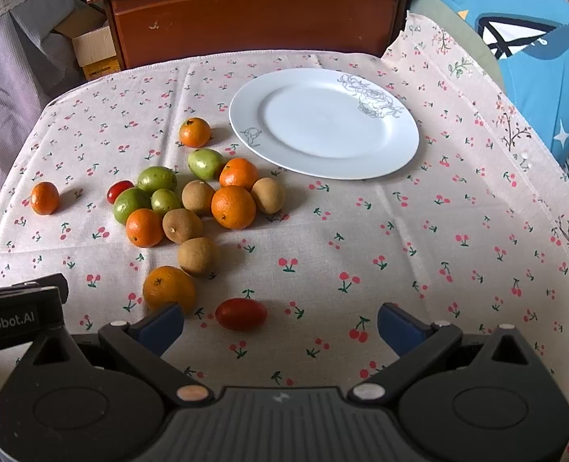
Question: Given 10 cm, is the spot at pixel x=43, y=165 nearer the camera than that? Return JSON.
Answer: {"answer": false}

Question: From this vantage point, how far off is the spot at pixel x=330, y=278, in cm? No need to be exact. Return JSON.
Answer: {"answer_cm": 21}

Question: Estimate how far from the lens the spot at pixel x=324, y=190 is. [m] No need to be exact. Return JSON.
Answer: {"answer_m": 0.25}

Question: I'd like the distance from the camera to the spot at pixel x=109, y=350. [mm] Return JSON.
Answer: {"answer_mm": 71}

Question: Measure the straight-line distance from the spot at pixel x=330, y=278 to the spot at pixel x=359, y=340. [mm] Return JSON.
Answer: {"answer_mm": 48}

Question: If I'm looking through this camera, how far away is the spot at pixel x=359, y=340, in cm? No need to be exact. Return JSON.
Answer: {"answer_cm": 18}

